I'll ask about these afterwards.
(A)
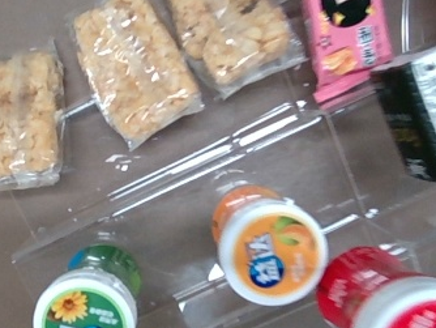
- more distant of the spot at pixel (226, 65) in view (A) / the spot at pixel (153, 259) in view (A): the spot at pixel (153, 259) in view (A)
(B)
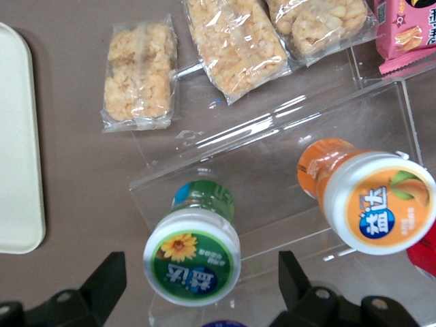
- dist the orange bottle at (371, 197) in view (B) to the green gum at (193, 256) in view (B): 9.8 centimeters
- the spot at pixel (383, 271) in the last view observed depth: 23.2 centimeters
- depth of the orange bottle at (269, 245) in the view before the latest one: 26.0 centimeters
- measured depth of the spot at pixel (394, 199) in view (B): 13.2 centimeters
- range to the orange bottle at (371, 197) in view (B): 13.3 centimeters
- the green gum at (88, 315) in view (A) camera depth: 25.4 centimeters
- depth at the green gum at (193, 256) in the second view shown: 14.3 centimeters
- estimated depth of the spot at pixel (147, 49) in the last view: 24.8 centimeters
